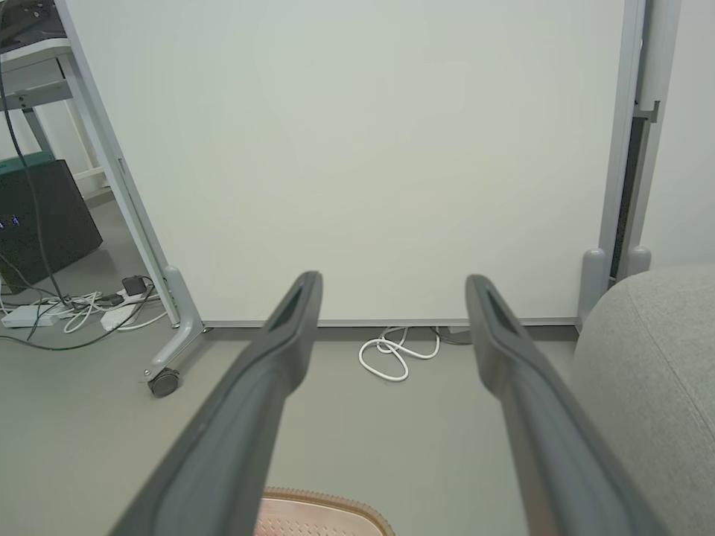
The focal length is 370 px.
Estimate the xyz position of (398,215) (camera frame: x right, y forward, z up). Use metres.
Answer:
(0.081, 0.730, 0.105)

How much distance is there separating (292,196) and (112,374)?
2.313 ft

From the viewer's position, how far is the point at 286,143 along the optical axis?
71.8cm

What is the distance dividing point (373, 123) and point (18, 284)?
1765 millimetres

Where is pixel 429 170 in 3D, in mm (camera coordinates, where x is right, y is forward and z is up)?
(133, 671, 183)

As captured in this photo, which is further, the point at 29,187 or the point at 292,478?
the point at 29,187

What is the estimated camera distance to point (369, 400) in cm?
76.1

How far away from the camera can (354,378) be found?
0.826 m

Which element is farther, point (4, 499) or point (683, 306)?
point (4, 499)

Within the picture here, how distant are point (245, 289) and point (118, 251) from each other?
1.456 m

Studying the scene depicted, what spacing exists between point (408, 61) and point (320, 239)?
38.7 cm

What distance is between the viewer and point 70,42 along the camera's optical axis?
735mm

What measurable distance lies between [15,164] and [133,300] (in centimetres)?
83.4

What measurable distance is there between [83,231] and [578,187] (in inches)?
90.27

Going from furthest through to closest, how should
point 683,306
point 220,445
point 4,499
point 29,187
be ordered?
1. point 29,187
2. point 4,499
3. point 683,306
4. point 220,445

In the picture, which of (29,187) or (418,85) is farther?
(29,187)

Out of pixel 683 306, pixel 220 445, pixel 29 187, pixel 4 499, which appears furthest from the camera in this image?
pixel 29 187

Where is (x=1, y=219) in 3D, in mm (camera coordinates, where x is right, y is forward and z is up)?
(-1421, 1536, 192)

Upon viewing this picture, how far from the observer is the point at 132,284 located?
4.515 ft

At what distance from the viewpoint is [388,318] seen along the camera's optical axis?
0.861 metres

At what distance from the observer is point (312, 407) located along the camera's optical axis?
77.4 cm

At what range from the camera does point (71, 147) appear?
267.9 cm

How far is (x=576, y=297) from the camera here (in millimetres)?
716
